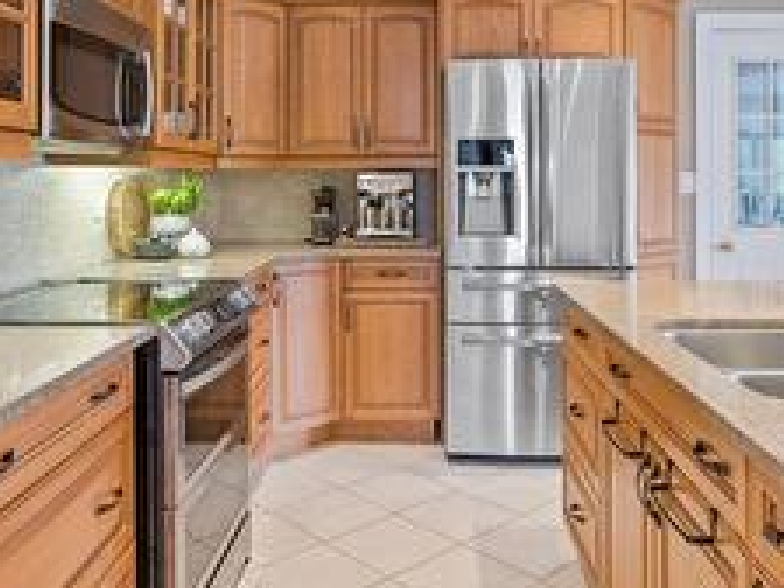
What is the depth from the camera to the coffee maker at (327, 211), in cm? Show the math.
Edge pixels: (325, 184), (324, 245)
Physical size parallel to the image plane ~ 32.6 cm
Size in the image = sqrt((325 - 324)**2 + (245 - 184)**2) = 61 px
Focal length ~ 830 px
Depth = focal length * physical size / size in the image = 830 * 32.6 / 61 = 443.6 cm
